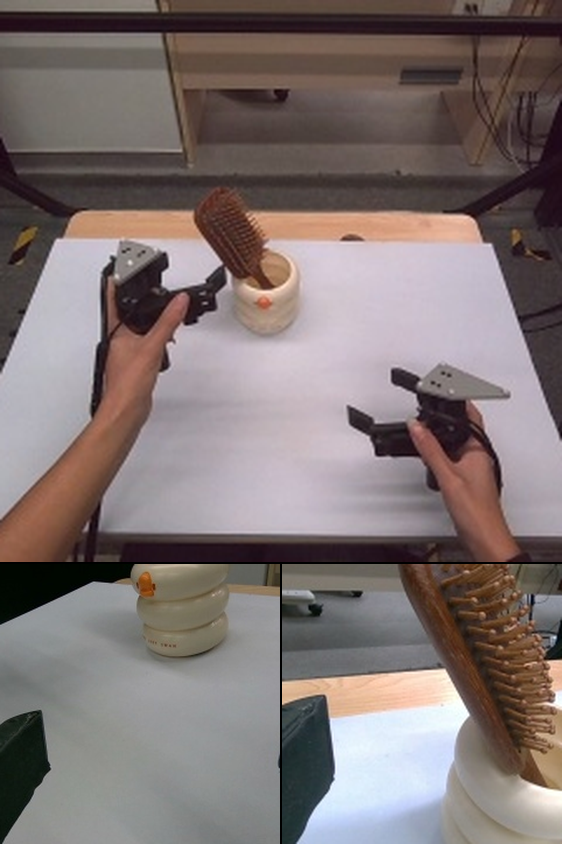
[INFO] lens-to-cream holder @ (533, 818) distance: 0.18 metres
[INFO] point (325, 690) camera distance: 0.41 metres
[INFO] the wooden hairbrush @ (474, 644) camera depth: 0.14 metres
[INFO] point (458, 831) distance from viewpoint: 0.23 metres
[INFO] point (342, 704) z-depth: 0.39 metres
